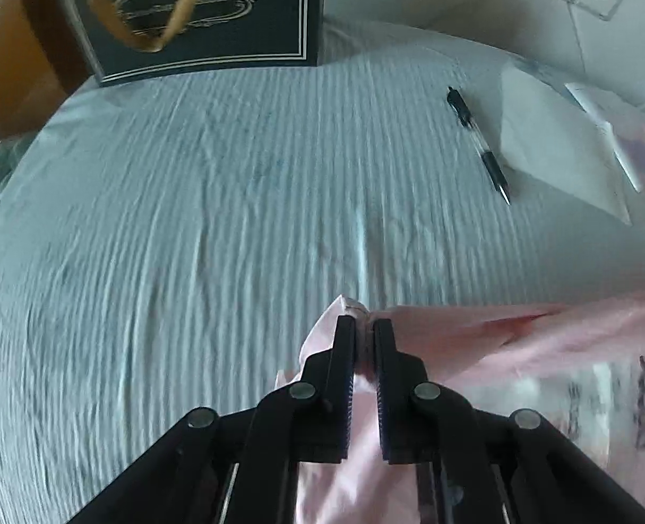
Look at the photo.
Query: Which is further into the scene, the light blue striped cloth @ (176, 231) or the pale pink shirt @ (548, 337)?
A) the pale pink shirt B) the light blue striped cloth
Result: B
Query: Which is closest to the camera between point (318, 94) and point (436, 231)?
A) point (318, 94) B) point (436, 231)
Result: B
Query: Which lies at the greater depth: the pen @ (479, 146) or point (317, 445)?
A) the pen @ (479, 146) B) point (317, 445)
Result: A
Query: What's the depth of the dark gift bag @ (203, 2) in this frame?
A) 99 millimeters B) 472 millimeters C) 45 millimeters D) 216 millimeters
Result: D
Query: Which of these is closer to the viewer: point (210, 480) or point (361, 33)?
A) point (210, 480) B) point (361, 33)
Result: A
